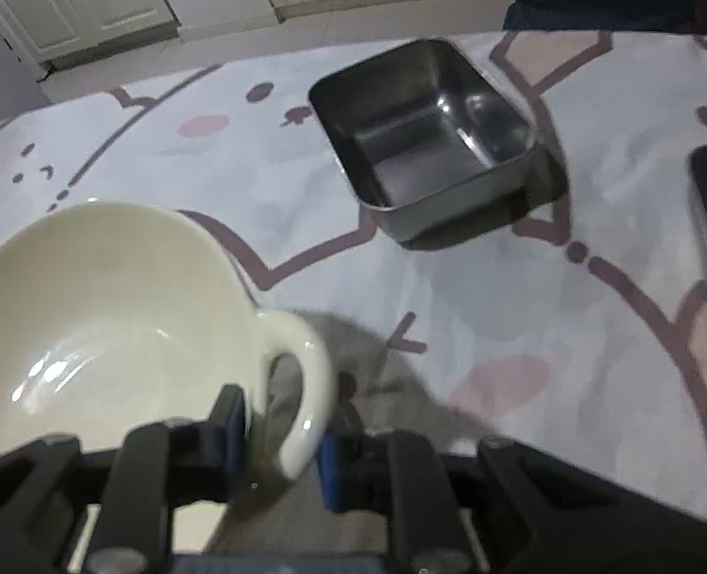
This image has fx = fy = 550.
how far apart point x=278, y=162 and point x=702, y=484
(A) 0.16m
(B) 0.33m
=> (B)
For the log: distance between point x=449, y=196 and point x=432, y=522?
(A) 0.13m
(B) 0.22m
=> (B)
Can you tell me which is farther away, point x=149, y=350 or point x=449, y=196?
(A) point x=449, y=196
(B) point x=149, y=350
=> (A)
Say how far point x=316, y=341 is from point x=517, y=173.
(A) 0.04m
(B) 0.11m
(C) 0.19m
(D) 0.06m
=> (C)
quick q: point x=702, y=484 under 0.3m from the cam?
(A) No
(B) Yes
=> (B)
Tell me the distance from the viewpoint to point x=316, y=341.
(A) 0.08m
(B) 0.14m
=> (B)
Please tell me the depth of point x=517, y=173 as seen from the camera.
(A) 0.28m
(B) 0.52m
=> (A)
Distance from camera to point x=278, y=162: does it exceed 0.2m?
(A) Yes
(B) No
=> (A)
